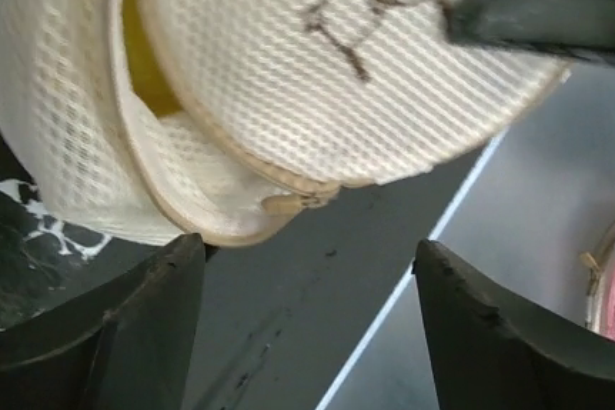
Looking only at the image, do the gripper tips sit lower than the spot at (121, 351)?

No.

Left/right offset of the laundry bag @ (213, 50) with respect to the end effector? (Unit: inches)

1.3 in to the left, more or less.

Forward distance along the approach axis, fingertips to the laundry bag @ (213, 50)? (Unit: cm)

Estimated 6.8 cm.

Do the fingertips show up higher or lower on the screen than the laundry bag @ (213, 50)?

In the camera image, the fingertips appear lower than the laundry bag @ (213, 50).

